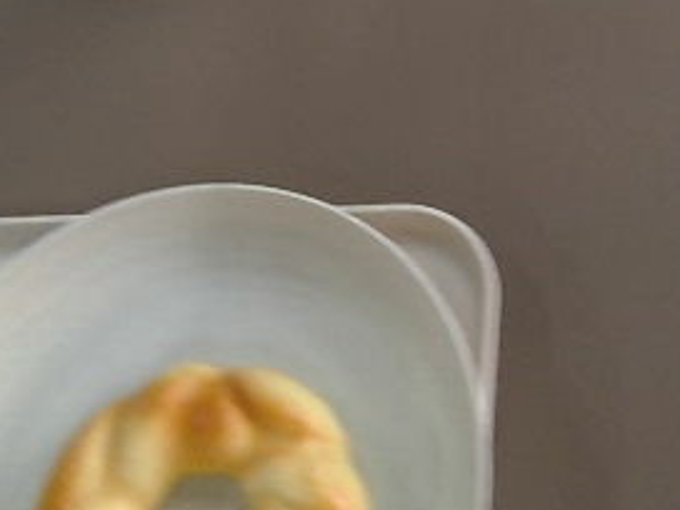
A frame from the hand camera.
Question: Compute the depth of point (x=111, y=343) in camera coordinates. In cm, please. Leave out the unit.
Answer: 40.2

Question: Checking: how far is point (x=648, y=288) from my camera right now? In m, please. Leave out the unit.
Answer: 0.370

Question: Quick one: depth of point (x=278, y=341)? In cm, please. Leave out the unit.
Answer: 39.6

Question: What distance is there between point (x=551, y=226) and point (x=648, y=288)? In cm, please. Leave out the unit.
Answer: 4.0

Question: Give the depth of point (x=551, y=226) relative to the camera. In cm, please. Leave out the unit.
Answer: 38.9

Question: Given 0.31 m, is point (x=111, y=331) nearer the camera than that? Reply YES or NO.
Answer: NO.

